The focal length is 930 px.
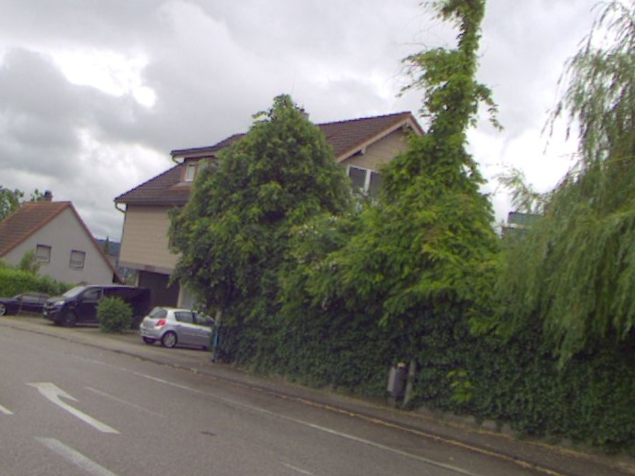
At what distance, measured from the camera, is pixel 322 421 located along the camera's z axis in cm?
1689

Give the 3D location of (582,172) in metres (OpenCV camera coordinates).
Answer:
(3.90, -0.92, 14.91)

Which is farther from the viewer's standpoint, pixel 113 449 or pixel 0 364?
pixel 0 364

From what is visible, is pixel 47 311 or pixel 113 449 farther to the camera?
pixel 47 311

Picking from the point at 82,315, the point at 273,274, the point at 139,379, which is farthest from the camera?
the point at 82,315

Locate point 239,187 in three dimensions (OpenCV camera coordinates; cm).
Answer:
(-232, -141, 2713)

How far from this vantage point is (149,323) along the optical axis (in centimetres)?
3390

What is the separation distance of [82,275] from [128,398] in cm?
4349

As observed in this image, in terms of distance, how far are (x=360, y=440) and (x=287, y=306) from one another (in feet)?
35.2

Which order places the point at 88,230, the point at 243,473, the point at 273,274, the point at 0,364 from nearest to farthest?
1. the point at 243,473
2. the point at 0,364
3. the point at 273,274
4. the point at 88,230

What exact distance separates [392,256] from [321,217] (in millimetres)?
7078

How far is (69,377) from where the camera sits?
17.1 metres

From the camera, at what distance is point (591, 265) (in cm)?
1432

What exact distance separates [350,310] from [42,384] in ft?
27.8

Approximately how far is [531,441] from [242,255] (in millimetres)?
10406

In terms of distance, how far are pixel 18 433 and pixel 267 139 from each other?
1898 centimetres

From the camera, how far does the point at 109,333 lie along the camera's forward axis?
38.3 meters

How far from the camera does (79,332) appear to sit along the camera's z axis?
38.2m

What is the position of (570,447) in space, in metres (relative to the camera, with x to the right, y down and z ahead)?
(4.51, 3.67, 17.49)

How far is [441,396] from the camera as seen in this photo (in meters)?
20.1

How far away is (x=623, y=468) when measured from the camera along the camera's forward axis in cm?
1589

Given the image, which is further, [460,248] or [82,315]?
[82,315]

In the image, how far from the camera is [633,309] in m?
13.8
